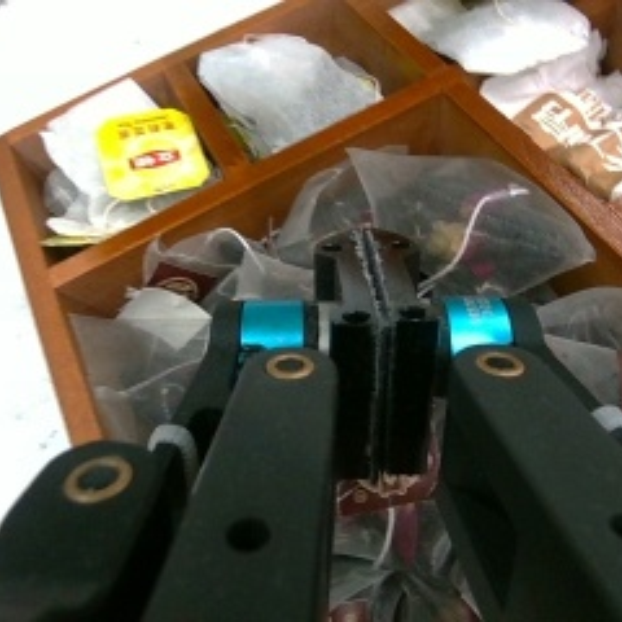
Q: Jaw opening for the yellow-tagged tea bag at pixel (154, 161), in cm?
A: The yellow-tagged tea bag at pixel (154, 161): about 2.7cm.
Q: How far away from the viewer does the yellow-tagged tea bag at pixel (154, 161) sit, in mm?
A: It's 158mm away.
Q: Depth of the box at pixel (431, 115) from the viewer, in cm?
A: The camera is 15.7cm from the box at pixel (431, 115).
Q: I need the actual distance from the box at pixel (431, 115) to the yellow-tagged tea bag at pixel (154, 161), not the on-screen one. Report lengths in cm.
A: Just about 7.9cm.
